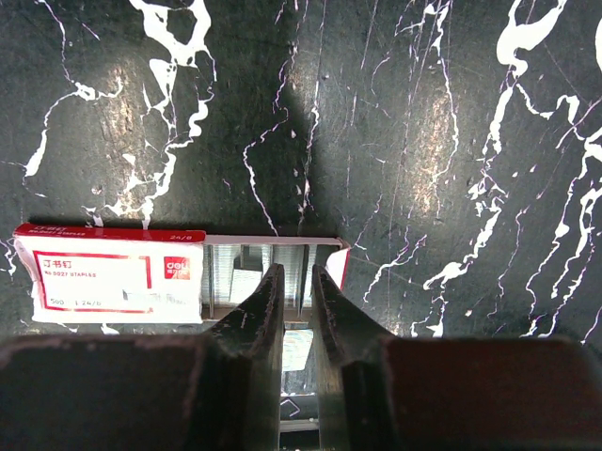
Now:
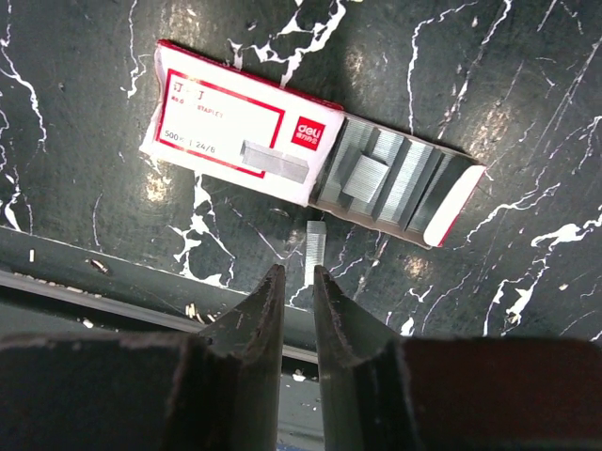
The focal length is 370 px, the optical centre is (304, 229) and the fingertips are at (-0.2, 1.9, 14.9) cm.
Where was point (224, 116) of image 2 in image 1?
[97, 275]
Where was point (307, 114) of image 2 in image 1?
[169, 253]
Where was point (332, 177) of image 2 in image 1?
[217, 292]
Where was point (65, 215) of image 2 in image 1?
out of view
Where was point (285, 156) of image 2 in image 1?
[164, 291]
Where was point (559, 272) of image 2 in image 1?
[459, 302]
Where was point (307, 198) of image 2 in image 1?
[199, 317]
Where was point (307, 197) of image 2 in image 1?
[199, 316]
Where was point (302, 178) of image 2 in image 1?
[187, 303]
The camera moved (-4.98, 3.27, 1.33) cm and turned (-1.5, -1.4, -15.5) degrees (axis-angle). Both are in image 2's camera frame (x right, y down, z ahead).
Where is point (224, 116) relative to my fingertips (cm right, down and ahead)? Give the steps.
Same point in image 1: (97, 275)
Lens distortion: small
Without the rotation = (97, 275) rotated by (1.5, 1.4, 15.5) degrees = (105, 210)
Shift in x = 105 − 224 = -119 px
Pixels from centre = 105 − 304 = -199 px
Depth = (focal length × move right − pixels from centre × move ahead) / shift = (370 × (-4.98) − (-199) × 1.33) / (-119) = (-1842.6 − (-264.67)) / (-119) = -1577.93 / (-119) = 13.3 cm
Right of the camera = (x − centre x) × depth / focal length = (224 − 304) × 13.3 / 370 = -2.9 cm
Down from the camera = (y − centre y) × depth / focal length = (116 − 229) × 13.3 / 370 = -4.1 cm
From the fingertips = (right, down, depth) − fingertips = (-2.9, -4.1, 13.3) − (-0.2, 1.9, 14.9) = (-2.7, -6.0, -1.6) cm
Between the fingers? no
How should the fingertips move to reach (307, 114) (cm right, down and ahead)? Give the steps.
Same point in image 1: (169, 253)
Lens distortion: small
Without the rotation = (169, 253) rotated by (1.5, 1.4, 15.5) degrees = (179, 208)
Shift in x = 179 − 307 = -128 px
Pixels from centre = 179 − 304 = -125 px
Depth = (focal length × move right − pixels from centre × move ahead) / shift = (370 × (-4.98) − (-125) × 1.33) / (-128) = (-1842.6 − (-166.25)) / (-128) = -1676.35 / (-128) = 13.1 cm
Right of the camera = (x − centre x) × depth / focal length = (307 − 304) × 13.1 / 370 = 0.1 cm
Down from the camera = (y − centre y) × depth / focal length = (114 − 229) × 13.1 / 370 = -4.1 cm
From the fingertips = (right, down, depth) − fingertips = (0.1, -4.1, 13.1) − (-0.2, 1.9, 14.9) = (0.3, -6.0, -1.8) cm
Between the fingers? no
